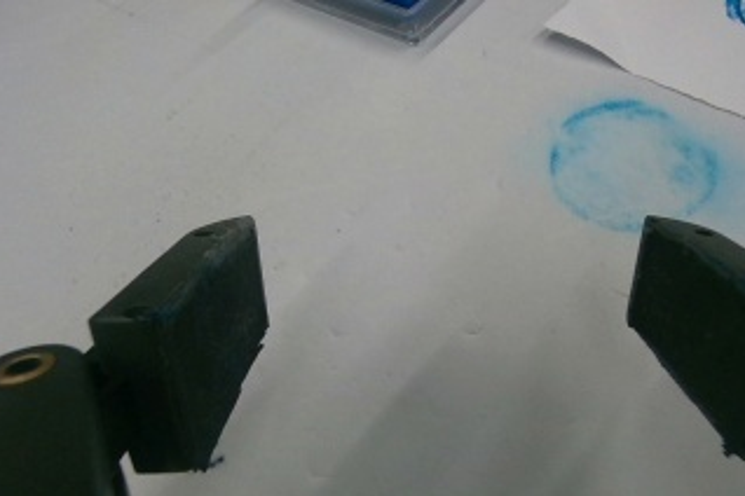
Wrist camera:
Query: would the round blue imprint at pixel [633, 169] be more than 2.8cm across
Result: Yes
